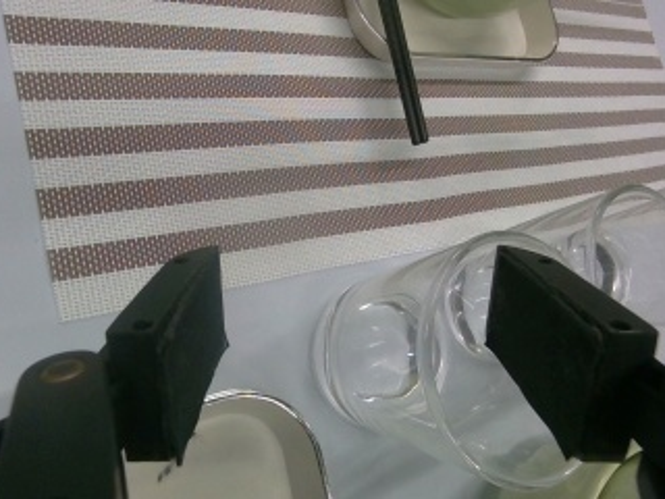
Prompt: Looking at this photo, what's the depth of the spot at 206,198 (centimeters)? Number only.
Response: 18.2

Prompt: please estimate depth for the spot at 537,125
Report lengths in centimeters. Number only.
Response: 29.2

Prompt: Which is further off, the spot at 335,115 or the spot at 223,364?
Response: spot at 335,115

Prompt: What depth would a depth sensor at the camera report for the spot at 383,416 (centimeters)? Number only.
Response: 19.3

Prompt: how far away is the spot at 335,161 from the camera in this shot
Report lengths in centimeters. Number only.
Response: 21.5

Prompt: Estimate depth: the spot at 366,192. Report lengths in centimeters. Number only.
Response: 22.0

Prompt: I want to know how far the spot at 335,115 is from the spot at 383,416. Report lengths in centimeters. Number only.
Response: 14.1

